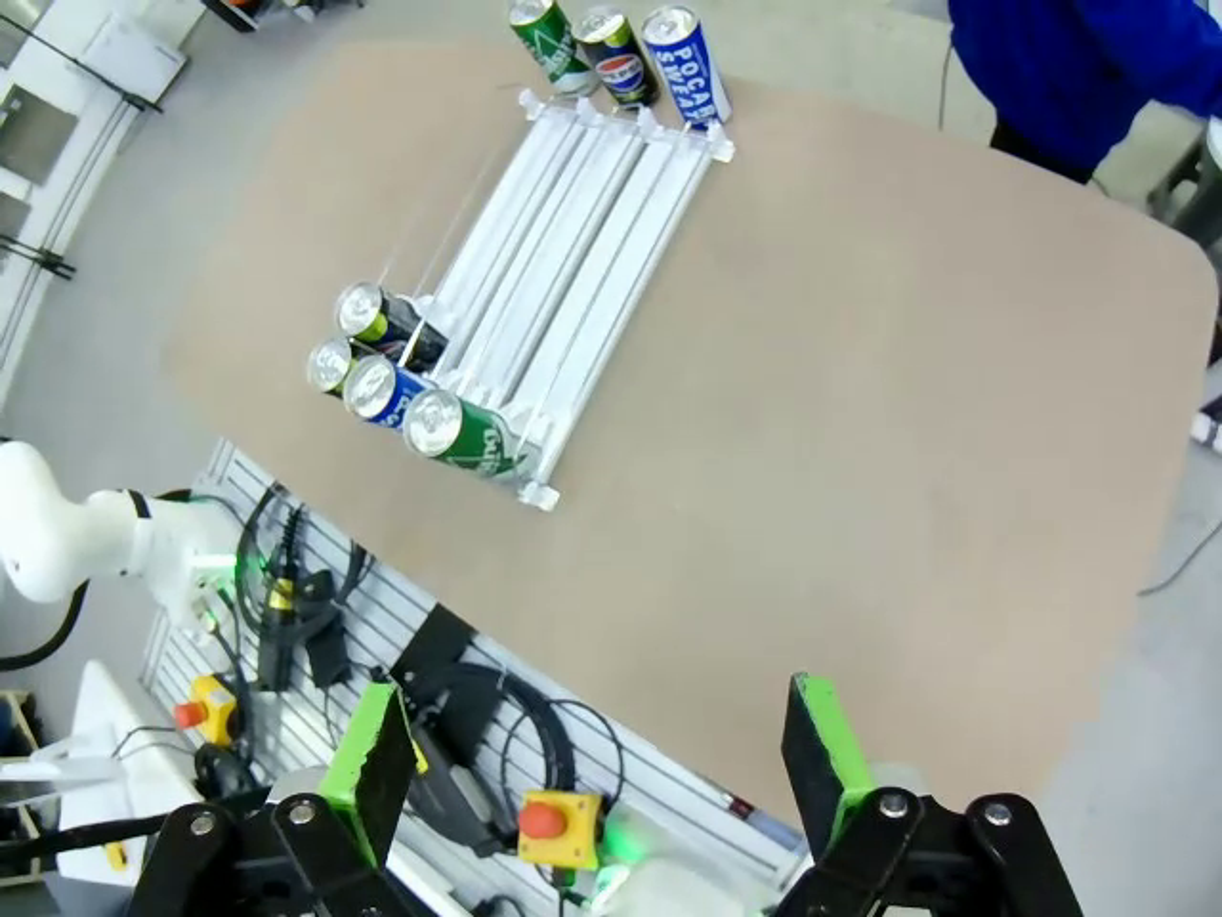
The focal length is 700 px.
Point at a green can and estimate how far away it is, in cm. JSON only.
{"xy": [451, 430], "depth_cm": 48.0}
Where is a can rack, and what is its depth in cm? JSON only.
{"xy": [531, 304], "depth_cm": 63.7}
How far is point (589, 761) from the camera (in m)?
0.697
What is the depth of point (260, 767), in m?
0.843
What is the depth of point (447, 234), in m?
0.701
